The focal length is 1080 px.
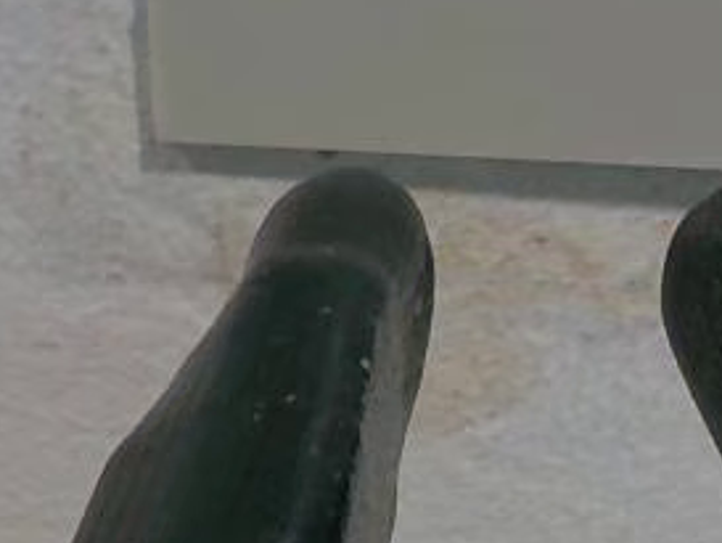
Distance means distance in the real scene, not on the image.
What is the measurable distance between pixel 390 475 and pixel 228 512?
19 mm

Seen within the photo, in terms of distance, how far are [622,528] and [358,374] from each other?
13.1cm

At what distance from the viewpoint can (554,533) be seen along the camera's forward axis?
7.42 inches

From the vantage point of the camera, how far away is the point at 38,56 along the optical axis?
14.3 cm

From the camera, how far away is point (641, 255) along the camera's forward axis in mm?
155

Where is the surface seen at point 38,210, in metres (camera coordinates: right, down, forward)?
(-0.045, -0.009, 0.157)

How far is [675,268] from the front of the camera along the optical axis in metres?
0.10

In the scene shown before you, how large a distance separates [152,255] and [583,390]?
6.9 cm

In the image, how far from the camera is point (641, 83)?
0.14 metres

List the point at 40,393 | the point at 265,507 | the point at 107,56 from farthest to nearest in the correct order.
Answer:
the point at 40,393, the point at 107,56, the point at 265,507

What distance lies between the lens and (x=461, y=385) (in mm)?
171

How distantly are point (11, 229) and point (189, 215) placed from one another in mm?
25

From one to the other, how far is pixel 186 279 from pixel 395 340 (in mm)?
86

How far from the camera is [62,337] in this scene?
16.9cm

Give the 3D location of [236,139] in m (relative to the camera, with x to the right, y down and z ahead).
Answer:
(-0.017, -0.018, 0.148)

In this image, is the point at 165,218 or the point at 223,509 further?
the point at 165,218

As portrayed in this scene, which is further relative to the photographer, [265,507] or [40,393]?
[40,393]

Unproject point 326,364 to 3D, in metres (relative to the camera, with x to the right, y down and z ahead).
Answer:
(-0.002, 0.006, 0.069)

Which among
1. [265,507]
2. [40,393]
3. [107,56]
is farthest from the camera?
[40,393]

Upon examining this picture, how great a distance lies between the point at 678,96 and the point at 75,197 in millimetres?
84

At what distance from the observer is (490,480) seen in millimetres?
182

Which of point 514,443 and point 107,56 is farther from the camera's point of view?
point 514,443

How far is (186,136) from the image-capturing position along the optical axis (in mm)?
148
